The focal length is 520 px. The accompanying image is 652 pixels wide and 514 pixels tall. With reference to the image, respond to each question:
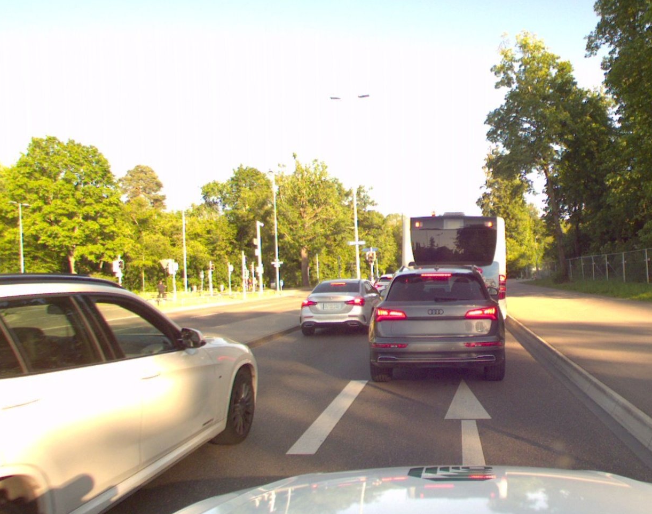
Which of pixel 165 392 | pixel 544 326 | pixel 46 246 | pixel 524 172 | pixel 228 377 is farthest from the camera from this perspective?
pixel 46 246

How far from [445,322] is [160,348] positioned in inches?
147

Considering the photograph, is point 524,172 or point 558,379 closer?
point 558,379

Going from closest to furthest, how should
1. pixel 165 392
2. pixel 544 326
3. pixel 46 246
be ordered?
1. pixel 165 392
2. pixel 544 326
3. pixel 46 246

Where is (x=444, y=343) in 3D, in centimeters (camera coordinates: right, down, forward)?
(153, 108, 638)

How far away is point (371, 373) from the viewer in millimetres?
7179

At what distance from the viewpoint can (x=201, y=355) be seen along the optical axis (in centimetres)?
440

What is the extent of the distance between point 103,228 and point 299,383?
76.6m

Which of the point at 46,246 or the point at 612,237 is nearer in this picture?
the point at 612,237

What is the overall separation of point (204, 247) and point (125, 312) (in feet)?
269

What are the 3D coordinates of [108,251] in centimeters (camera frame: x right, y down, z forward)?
(-2786, -56, 7811)

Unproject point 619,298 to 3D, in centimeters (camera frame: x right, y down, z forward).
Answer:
(1119, 158, 1783)

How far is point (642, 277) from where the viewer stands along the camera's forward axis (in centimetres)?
2614

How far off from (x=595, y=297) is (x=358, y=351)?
14015 mm

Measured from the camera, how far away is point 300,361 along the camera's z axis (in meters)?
9.41

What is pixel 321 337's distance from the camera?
42.0ft

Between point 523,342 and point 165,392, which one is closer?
point 165,392

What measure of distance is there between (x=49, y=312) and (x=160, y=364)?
2.89 feet

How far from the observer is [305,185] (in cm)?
6784

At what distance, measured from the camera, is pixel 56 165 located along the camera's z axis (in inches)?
3002

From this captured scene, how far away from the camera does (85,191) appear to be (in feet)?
246

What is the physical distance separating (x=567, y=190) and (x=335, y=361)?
38.5 meters

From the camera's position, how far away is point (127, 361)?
11.5ft
